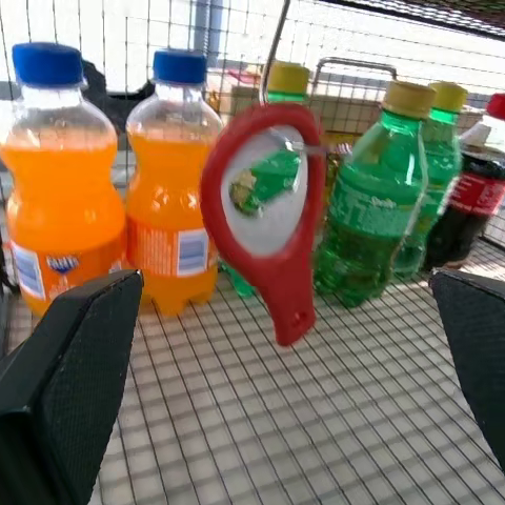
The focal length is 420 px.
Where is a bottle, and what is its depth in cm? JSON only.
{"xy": [56, 144], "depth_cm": 20.9}
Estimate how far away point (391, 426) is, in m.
0.252
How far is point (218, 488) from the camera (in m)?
0.208
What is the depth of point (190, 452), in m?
0.223
